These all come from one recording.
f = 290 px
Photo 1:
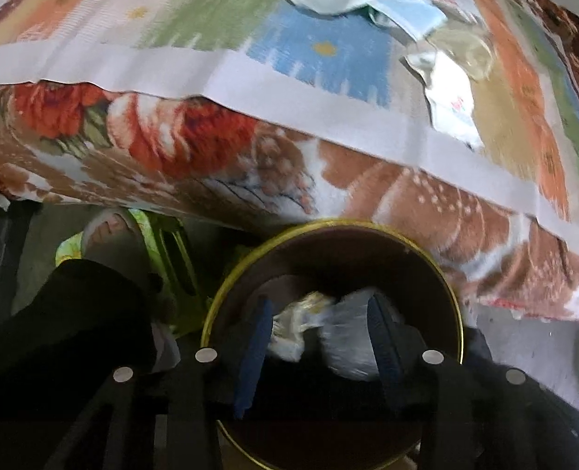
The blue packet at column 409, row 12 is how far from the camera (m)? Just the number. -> 0.195
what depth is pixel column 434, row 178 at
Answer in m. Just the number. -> 0.198
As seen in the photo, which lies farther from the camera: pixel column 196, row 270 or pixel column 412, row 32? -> pixel column 196, row 270
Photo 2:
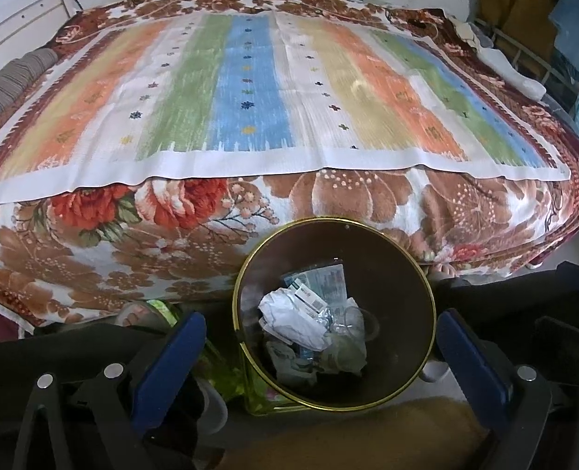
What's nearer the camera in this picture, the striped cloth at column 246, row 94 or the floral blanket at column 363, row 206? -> floral blanket
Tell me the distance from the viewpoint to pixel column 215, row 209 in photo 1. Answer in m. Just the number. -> 0.252
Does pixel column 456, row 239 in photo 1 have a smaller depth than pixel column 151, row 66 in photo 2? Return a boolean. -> true
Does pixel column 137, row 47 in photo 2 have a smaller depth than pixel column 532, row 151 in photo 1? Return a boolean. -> false
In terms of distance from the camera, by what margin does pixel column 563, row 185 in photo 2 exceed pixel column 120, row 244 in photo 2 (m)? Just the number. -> 0.096
